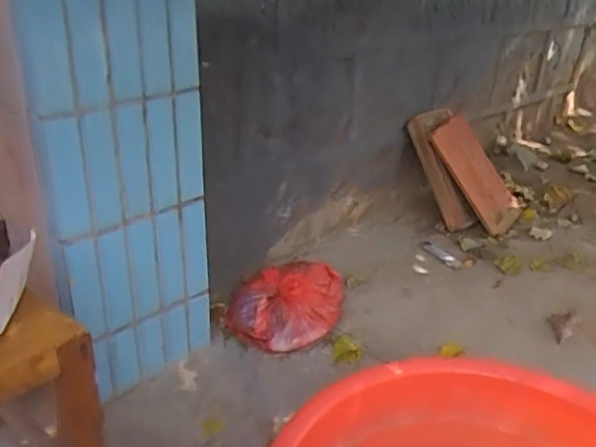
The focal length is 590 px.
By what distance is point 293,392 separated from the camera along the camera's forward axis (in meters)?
1.125

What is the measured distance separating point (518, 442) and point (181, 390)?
24.22 inches

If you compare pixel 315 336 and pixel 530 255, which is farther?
pixel 530 255

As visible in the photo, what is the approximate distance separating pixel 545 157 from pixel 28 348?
1.693 meters

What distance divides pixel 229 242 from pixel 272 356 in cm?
42.9

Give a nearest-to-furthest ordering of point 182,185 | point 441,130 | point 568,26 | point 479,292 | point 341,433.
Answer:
point 341,433 → point 182,185 → point 479,292 → point 441,130 → point 568,26

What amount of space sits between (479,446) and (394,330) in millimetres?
400

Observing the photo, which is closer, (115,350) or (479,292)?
(115,350)

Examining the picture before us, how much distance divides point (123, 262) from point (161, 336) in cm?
18.0

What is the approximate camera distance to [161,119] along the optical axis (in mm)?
957

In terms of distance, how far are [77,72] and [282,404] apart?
0.695m

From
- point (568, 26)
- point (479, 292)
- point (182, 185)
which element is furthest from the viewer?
point (568, 26)

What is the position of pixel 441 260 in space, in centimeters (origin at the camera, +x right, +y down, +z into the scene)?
(35.7, 9.3, 147.0)

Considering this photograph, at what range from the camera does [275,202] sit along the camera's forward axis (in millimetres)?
1387

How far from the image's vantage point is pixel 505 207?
1613mm

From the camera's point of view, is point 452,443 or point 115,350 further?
point 115,350

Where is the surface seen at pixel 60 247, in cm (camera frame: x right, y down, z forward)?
(-37.6, 3.8, 93.9)

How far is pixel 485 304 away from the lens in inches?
52.23

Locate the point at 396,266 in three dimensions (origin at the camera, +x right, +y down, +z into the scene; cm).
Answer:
(23.9, 10.5, 143.8)

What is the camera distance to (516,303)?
4.303 feet

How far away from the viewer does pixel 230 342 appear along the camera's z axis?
4.007 feet

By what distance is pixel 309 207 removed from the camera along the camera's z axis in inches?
56.41

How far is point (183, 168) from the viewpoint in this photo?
1042 millimetres
